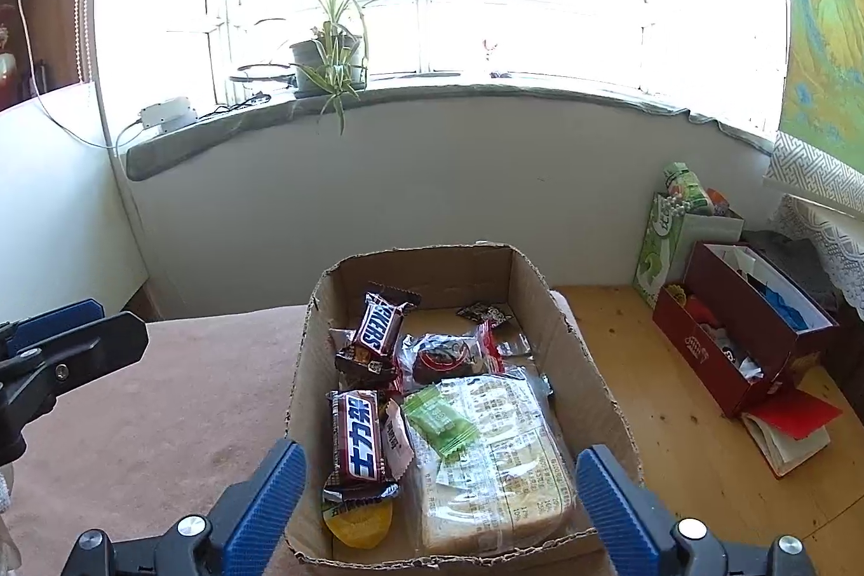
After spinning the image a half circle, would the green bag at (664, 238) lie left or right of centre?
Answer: Left
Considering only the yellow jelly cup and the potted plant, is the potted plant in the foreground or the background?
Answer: The background
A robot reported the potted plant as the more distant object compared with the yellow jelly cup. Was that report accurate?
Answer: Yes
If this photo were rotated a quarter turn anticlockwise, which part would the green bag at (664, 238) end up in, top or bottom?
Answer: Top
